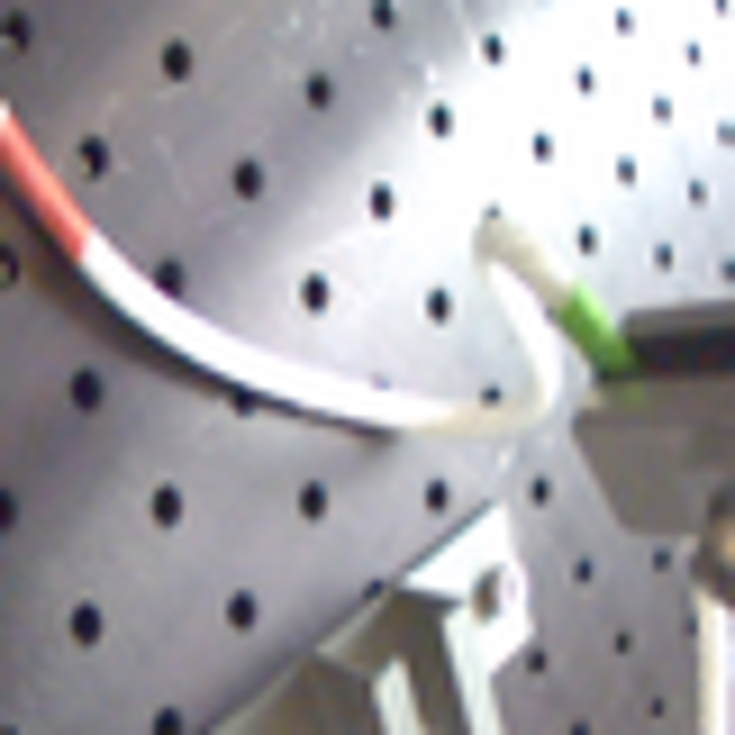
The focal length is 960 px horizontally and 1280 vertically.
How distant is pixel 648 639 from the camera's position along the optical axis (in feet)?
0.882

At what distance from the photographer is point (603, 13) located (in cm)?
26.3

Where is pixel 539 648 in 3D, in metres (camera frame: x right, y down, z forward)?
(0.045, 0.056, 0.245)

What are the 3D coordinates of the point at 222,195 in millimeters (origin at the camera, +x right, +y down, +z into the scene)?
(-30, -27, 196)

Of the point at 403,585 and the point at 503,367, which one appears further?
the point at 503,367

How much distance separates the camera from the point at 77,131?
17.8 centimetres

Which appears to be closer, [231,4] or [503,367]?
[231,4]

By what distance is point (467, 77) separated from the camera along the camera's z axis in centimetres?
23.3

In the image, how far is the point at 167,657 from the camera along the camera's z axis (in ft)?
0.612

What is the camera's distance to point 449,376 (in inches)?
8.99

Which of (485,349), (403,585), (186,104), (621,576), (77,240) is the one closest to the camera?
(77,240)

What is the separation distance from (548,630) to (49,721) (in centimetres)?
13.2

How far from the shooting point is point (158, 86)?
0.188 metres

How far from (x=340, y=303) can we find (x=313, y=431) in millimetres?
22

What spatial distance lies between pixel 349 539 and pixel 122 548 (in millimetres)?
53

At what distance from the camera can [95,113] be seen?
0.180m

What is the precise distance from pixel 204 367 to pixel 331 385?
28mm

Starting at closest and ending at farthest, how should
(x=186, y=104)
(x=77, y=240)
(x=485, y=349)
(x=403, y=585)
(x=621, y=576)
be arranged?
(x=77, y=240) < (x=186, y=104) < (x=403, y=585) < (x=485, y=349) < (x=621, y=576)

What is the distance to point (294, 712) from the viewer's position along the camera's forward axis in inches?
7.80

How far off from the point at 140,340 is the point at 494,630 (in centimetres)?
10.3

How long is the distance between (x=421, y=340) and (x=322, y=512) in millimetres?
39

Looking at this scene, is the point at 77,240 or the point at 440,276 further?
the point at 440,276

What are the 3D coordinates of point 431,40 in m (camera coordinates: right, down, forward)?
(0.015, -0.060, 0.227)
